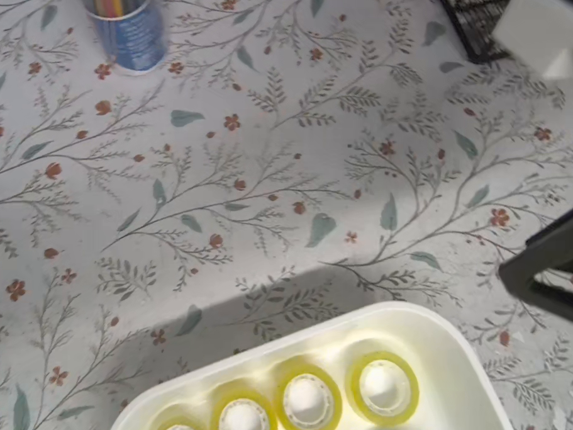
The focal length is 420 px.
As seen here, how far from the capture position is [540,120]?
16.70 inches

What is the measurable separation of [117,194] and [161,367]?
0.483ft

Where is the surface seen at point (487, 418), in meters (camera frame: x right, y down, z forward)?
(0.122, 0.120, 0.285)

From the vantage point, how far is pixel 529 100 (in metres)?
0.430

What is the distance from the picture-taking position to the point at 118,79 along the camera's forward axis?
15.88 inches

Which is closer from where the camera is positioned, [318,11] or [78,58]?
[78,58]

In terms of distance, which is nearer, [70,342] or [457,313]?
[70,342]

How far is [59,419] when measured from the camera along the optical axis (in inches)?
11.88

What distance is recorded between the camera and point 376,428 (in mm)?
325

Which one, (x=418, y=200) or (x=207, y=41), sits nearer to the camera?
(x=418, y=200)

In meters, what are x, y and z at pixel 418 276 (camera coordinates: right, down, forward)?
(0.104, 0.047, 0.366)

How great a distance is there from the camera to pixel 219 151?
15.25 inches

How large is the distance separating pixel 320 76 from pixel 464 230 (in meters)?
0.184

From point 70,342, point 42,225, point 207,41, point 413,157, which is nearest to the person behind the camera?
point 70,342

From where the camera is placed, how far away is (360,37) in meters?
0.441

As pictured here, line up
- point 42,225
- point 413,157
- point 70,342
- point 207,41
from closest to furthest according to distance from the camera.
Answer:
point 70,342
point 42,225
point 413,157
point 207,41

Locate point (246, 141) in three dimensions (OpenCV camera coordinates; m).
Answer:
(-0.039, -0.064, 0.393)

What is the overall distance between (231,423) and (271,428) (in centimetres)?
3.3

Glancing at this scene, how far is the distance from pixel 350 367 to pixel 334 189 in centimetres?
14.0

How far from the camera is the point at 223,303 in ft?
1.127

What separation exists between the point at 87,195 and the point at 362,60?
0.949 ft

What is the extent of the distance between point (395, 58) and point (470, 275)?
0.204 m

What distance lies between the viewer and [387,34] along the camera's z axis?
0.445 metres
